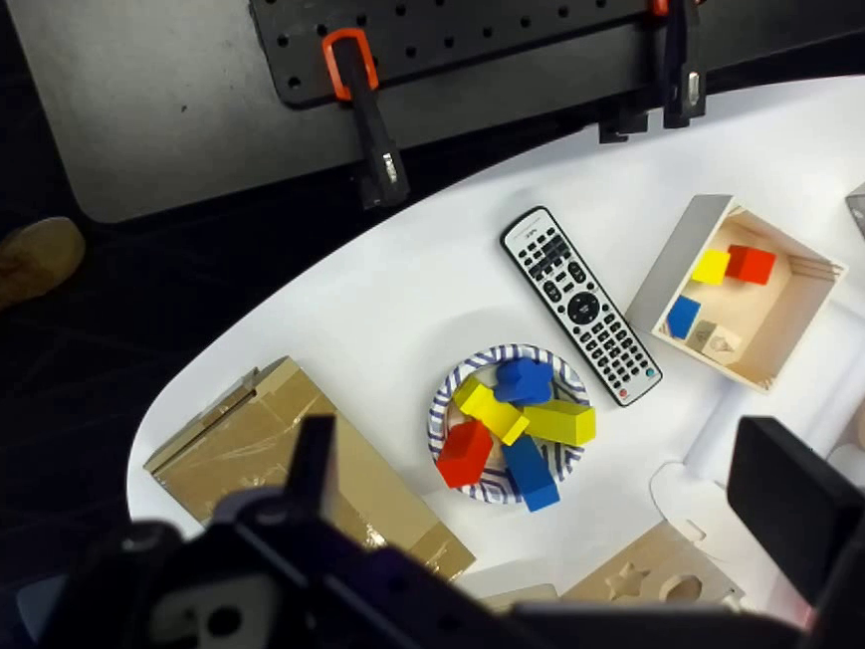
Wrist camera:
**With the gripper camera view in mind, would the grey remote be wider than 1 in? Answer yes or no.**
Yes

**Which direction on screen, down or up, brings the grey remote to the blue-and-white patterned bowl near [496, 491]?**
Down

**On the image's horizontal axis, does the taped cardboard box near [226, 456] fall left or right of the blue-and-white patterned bowl near [496, 491]?**
Left

**The taped cardboard box near [226, 456] won't move. To reach it, does the grey remote go up or down in the image?**
Down

**which direction does the taped cardboard box near [226, 456] need to be dragged to reach the grey remote, right or left?**
Right

